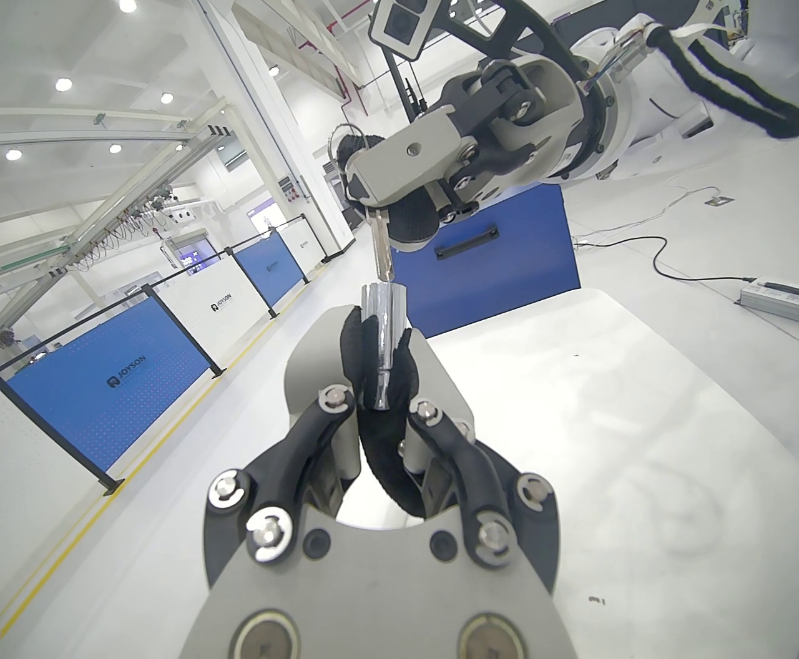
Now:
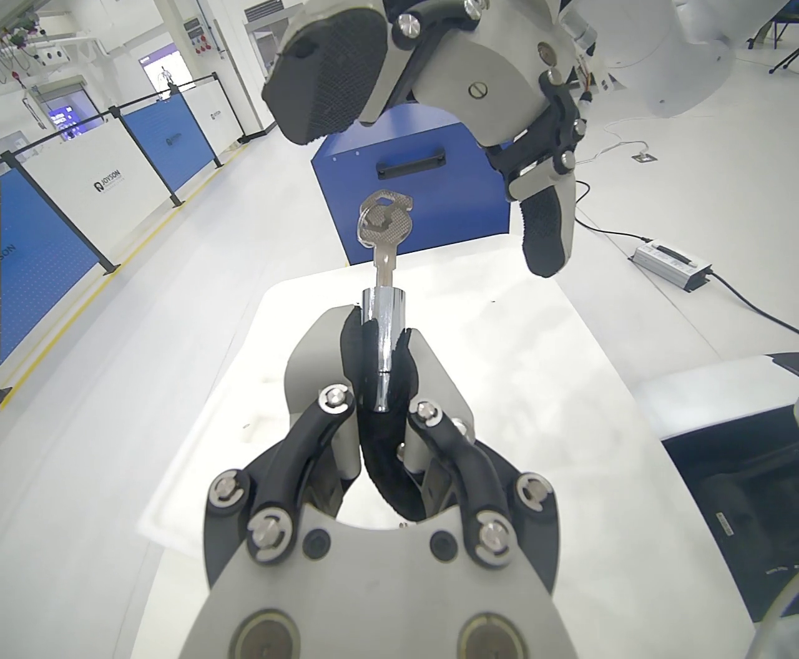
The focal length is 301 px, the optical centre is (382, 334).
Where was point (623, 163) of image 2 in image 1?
[697, 210]
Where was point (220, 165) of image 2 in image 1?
[307, 281]
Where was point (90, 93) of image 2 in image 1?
[211, 240]
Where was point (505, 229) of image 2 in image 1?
[577, 285]
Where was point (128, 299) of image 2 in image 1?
[229, 397]
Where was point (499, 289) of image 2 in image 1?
[580, 342]
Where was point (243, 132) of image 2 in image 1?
[325, 254]
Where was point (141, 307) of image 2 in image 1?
[239, 404]
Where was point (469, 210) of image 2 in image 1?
[531, 274]
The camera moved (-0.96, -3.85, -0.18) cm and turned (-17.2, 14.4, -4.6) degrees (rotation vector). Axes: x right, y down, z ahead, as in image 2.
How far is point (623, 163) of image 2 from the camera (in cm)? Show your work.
Match in image 1: (697, 210)
Lens distortion: too large to triangulate
Depth: about 190.6 cm
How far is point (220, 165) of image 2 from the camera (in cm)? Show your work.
Match in image 1: (307, 281)
Lens distortion: small
Without the rotation = (307, 281) rotated by (17.2, -14.4, 4.6) degrees = (214, 156)
Parallax in y = 156 - 165 = -9 px, too small to triangulate
Depth: about 465.9 cm
